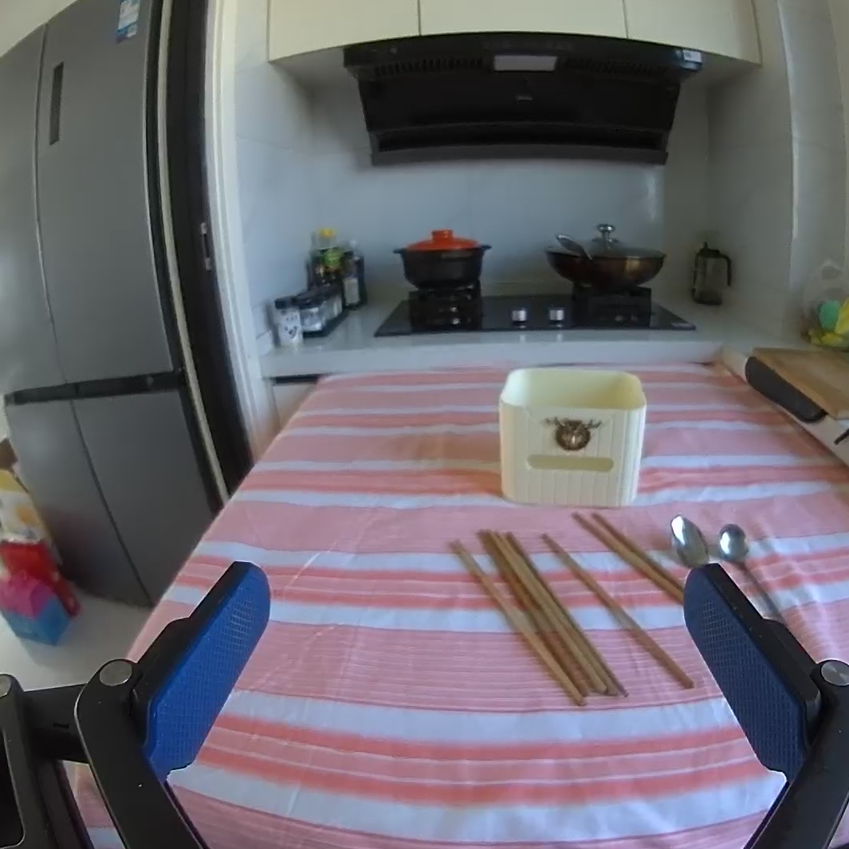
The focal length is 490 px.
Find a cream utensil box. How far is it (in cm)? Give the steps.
Location: (569, 426)
Edge pixels: (500, 433), (641, 440)
Apparent size = √((641 − 500)² + (440 − 433)²) = 141 px
Real size ≈ 15.7 cm
Depth = focal length × real size ÷ apparent size = 490 × 15.7 ÷ 141 = 54.6 cm
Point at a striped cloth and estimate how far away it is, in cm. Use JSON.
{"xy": [392, 753], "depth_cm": 28.5}
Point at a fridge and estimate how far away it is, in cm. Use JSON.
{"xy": [78, 314], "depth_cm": 90.0}
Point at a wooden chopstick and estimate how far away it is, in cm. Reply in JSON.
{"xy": [468, 559], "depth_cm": 48.5}
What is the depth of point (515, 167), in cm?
136.2
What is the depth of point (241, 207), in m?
0.88
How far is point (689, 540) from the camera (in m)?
0.46
